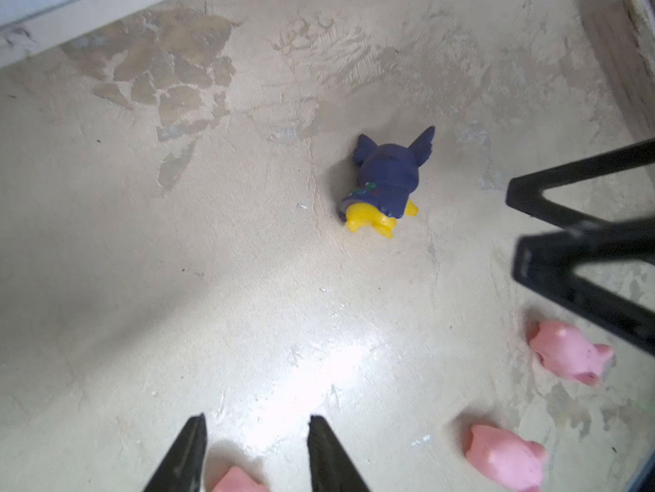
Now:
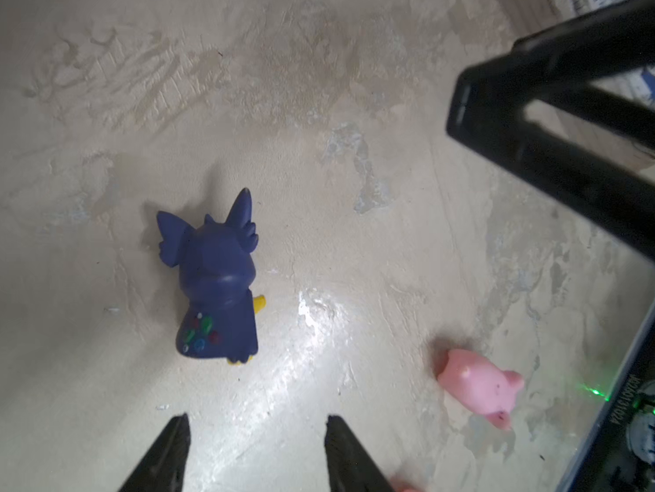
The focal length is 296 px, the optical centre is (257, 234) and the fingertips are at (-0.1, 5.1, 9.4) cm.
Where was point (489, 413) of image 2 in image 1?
[580, 372]
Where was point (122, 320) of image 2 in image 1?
[308, 215]
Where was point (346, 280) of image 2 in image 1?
[465, 239]
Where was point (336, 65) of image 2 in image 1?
[474, 78]
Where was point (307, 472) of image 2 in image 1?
[419, 382]
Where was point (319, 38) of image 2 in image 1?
[464, 56]
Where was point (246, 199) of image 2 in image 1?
[431, 132]
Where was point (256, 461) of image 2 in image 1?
[383, 358]
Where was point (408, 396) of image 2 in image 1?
[504, 349]
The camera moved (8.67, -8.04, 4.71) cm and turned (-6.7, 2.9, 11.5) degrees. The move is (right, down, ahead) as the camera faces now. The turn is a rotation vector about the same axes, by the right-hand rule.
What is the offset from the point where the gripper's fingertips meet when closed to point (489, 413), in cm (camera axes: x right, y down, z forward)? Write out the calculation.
In image 1: (580, 372)
Lens distortion: small
Without the rotation = (580, 372) rotated by (6.7, -2.9, -11.5) degrees = (555, 267)
Parallax in y = 267 − 413 = -146 px
Pixels from centre = 267 − 234 = 33 px
Depth = (focal length × move down − pixels from centre × move ahead) / parallax = (296 × (-8.04) − 33 × 4.71) / (-146) = (-2379.84 − 155.43) / (-146) = -2535.27 / (-146) = 17.4 cm
Right of the camera ≈ 13.7 cm
Down from the camera ≈ 9.8 cm
Offset = (right, down, depth) − fingertips = (13.7, 9.8, 17.4) − (-0.1, 5.1, 9.4) = (13.8, 4.7, 8.0) cm
Between the fingers? no
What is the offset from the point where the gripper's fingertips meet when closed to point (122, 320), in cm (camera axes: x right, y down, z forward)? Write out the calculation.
In image 1: (308, 215)
Lens distortion: small
Without the rotation = (308, 215) rotated by (6.7, -2.9, -11.5) degrees = (285, 172)
Parallax in x = 285 − 122 = 163 px
Pixels from centre = 285 − 257 = 28 px
Depth = (focal length × move right − pixels from centre × move ahead) / parallax = (296 × 8.67 − 28 × 4.71) / 163 = (2566.32 − 131.88) / 163 = 2434.44 / 163 = 14.9 cm
Right of the camera ≈ -6.8 cm
Down from the camera ≈ 4.1 cm
Offset = (right, down, depth) − fingertips = (-6.8, 4.1, 14.9) − (-0.1, 5.1, 9.4) = (-6.7, -1.0, 5.5) cm
Between the fingers? no
